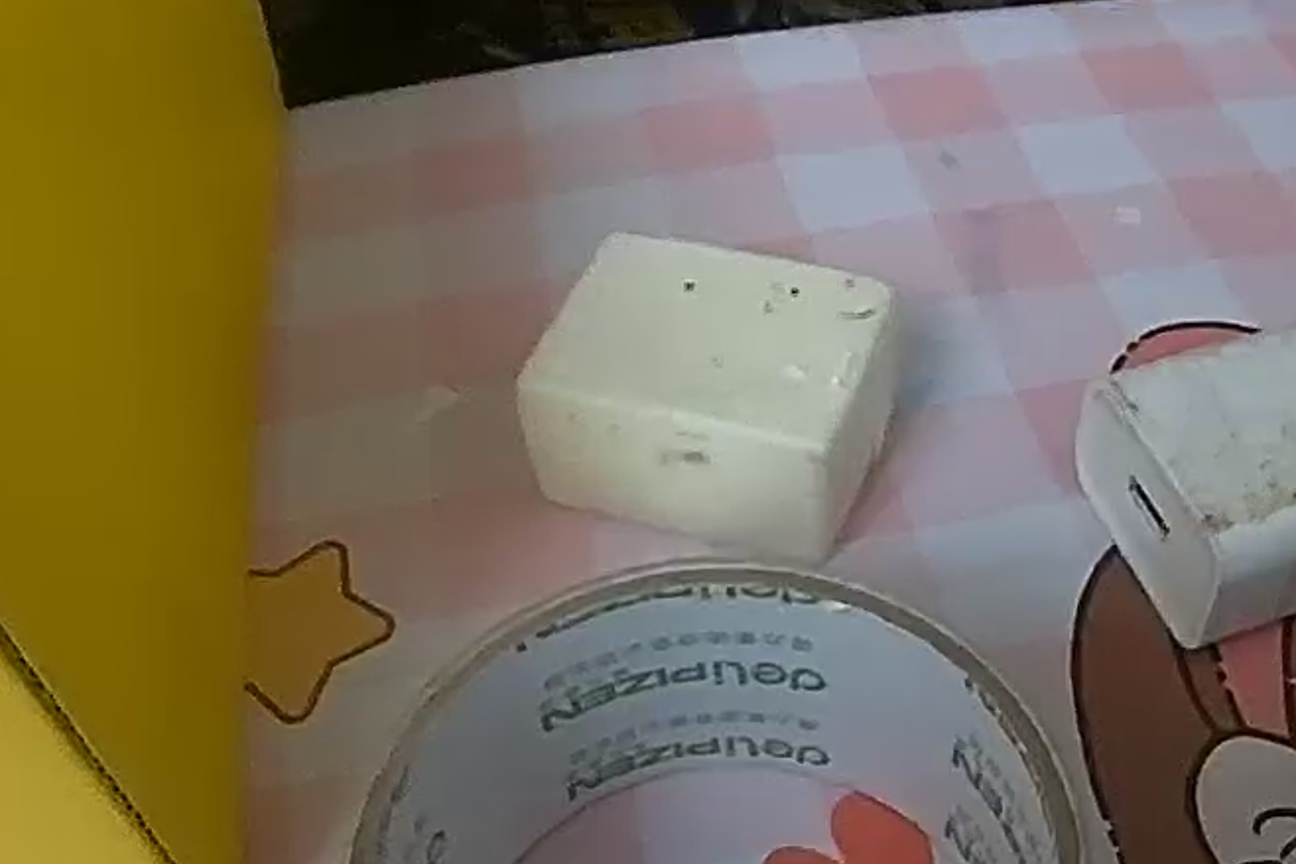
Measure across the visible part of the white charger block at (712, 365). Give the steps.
Physical size ≈ 4.7 cm
Edges: (673, 530), (740, 252)
Apparent size = sqrt((740 - 673)^2 + (530 - 252)^2) = 286 px
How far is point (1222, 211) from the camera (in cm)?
29.0
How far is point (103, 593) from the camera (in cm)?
16.5
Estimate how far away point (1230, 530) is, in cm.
20.4
